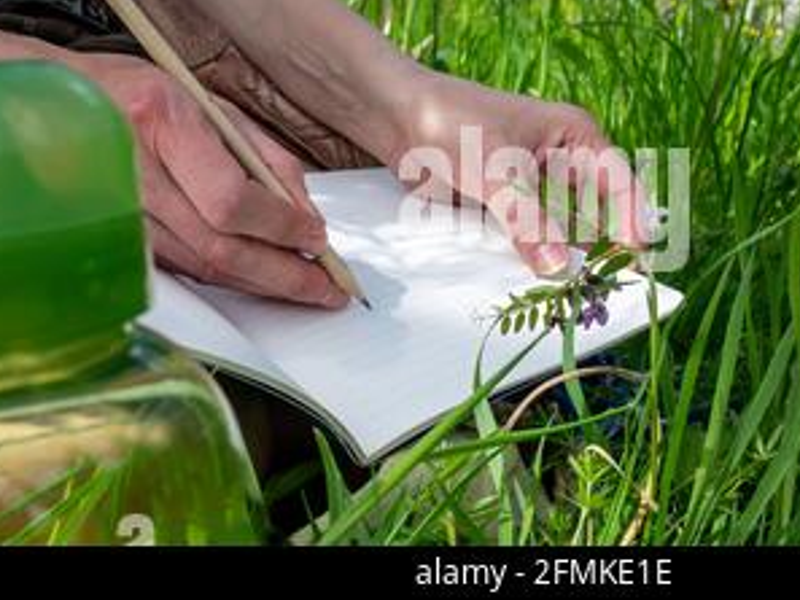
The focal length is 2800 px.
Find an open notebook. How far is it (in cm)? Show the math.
Pixel: (402, 326)
Opposite edges: (149, 326), (677, 294)
Apparent size = sqrt((677 - 149)^2 + (326 - 294)^2) = 529 px
True size: about 21.2 cm
Depth = focal length * true size / apparent size = 2800 * 21.2 / 529 = 112.2 cm
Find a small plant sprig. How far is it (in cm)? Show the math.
Pixel: (569, 294)
Opposite edges: (499, 329), (634, 259)
Apparent size = sqrt((634 - 499)^2 + (329 - 259)^2) = 152 px
True size: about 5.9 cm
Depth = focal length * true size / apparent size = 2800 * 5.9 / 152 = 108.7 cm
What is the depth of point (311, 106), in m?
1.372
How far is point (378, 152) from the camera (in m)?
1.341
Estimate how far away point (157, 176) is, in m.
1.141
